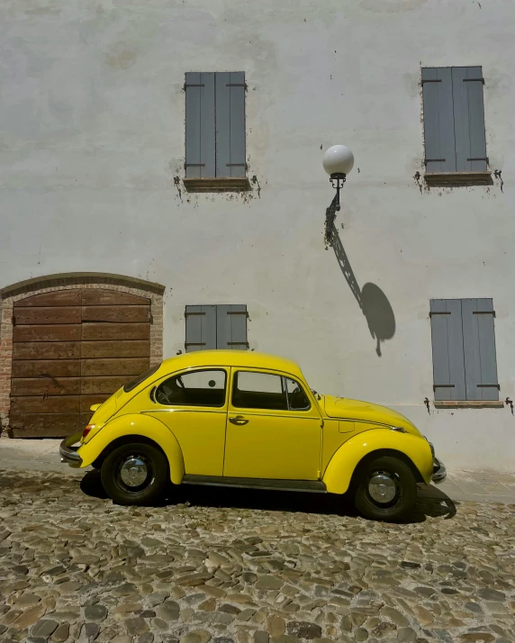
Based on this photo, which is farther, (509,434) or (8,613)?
(509,434)

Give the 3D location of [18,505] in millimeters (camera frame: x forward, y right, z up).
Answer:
(4688, -2447, -1884)

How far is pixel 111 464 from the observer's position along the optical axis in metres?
4.69

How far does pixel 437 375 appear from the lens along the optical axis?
722 centimetres

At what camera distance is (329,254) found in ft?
24.4

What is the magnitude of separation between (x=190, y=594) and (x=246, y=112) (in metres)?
7.02

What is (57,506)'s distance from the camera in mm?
4707

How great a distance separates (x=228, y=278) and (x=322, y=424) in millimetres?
3467

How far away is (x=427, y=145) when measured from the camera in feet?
24.7

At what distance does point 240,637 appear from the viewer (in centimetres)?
277

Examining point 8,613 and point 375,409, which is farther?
point 375,409

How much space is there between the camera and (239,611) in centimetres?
302

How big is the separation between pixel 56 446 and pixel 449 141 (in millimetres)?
8002

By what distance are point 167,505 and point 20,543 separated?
143 cm

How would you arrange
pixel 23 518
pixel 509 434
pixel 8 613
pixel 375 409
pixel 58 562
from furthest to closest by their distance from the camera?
pixel 509 434, pixel 375 409, pixel 23 518, pixel 58 562, pixel 8 613

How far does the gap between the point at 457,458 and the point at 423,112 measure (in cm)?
560

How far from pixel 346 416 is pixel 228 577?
1.97 metres

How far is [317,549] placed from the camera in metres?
3.95

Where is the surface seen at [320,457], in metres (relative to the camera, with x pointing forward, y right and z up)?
(4.66, 0.64, -1.38)

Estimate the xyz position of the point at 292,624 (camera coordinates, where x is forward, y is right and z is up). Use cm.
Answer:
(291, 22, -192)

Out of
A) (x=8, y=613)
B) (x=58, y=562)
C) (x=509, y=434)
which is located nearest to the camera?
(x=8, y=613)

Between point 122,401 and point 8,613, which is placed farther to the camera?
point 122,401

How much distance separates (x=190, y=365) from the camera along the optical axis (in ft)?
16.3
